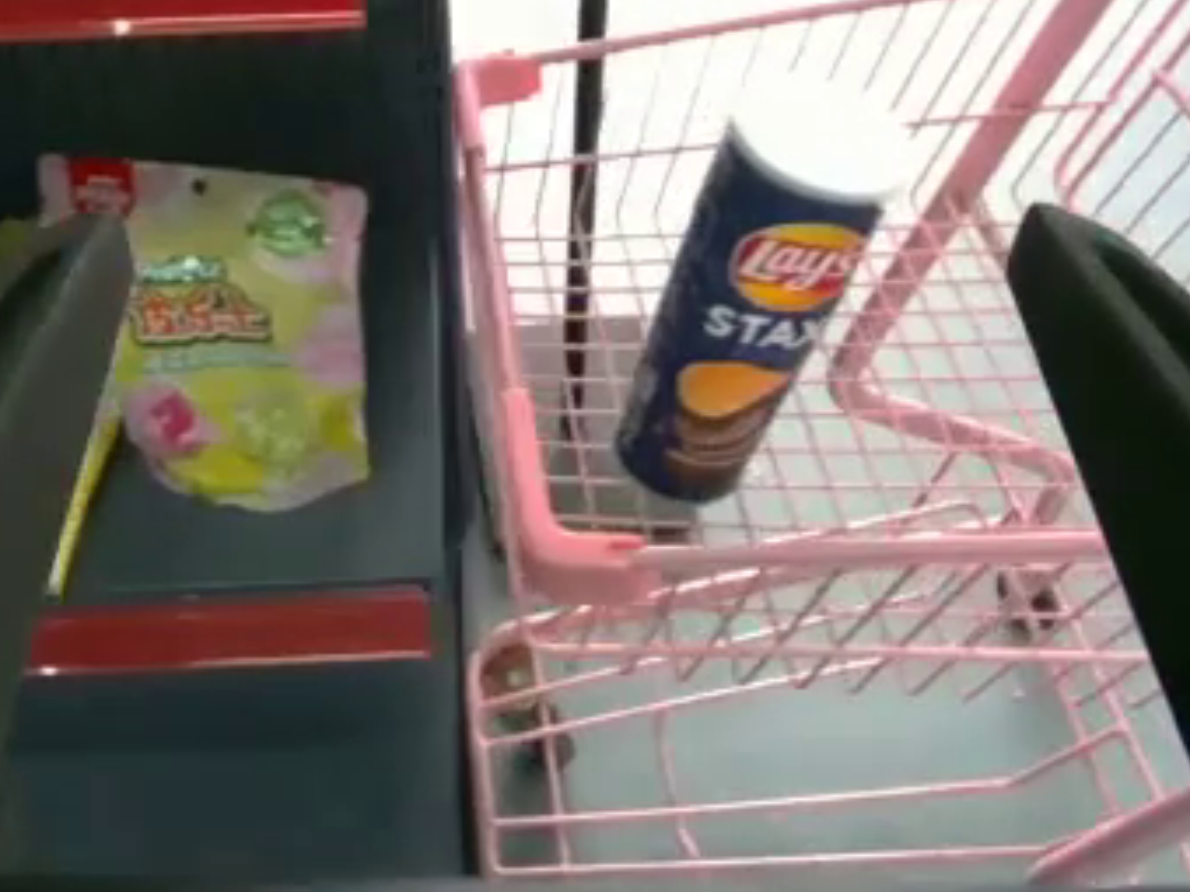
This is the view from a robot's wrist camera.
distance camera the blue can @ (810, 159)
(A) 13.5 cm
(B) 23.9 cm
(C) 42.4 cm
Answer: C
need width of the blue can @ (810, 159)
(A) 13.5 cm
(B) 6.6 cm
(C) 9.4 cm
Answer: B
